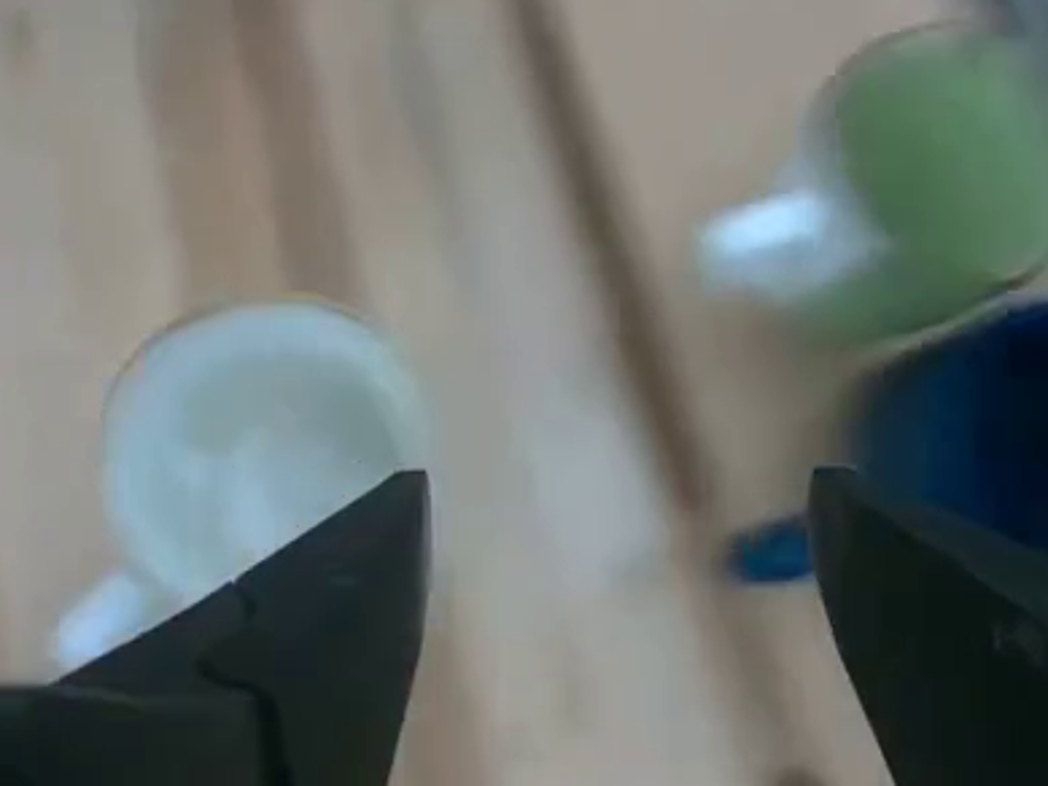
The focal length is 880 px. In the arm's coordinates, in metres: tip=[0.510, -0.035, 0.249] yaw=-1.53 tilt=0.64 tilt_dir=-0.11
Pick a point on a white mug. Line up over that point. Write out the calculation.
White mug: at (259, 423)
Going straight down, the gripper lands at: (489, 566)
Error right in the image ≈ -0.075 m
Error up in the image ≈ 0.035 m
Image right, in the arm's axes = (cos(yaw), sin(yaw)) = (cos(-1.53), sin(-1.53)) = (0.041, -0.999)
Image up, in the arm's axes = (-sin(yaw), cos(yaw)) = (0.999, 0.041)
Move = error right · image right + error up · image up = -0.075 · (0.041, -0.999) + 0.035 · (0.999, 0.041) = (0.032, 0.076) m
Target = tip + move = (0.510, -0.035) + (0.032, 0.076) = (0.542, 0.041) m
Length of the move = √(0.032² + 0.076²) = 0.082 m
Already lined up (within 0.02 m)? 0.082 ≥ 0.02, so no
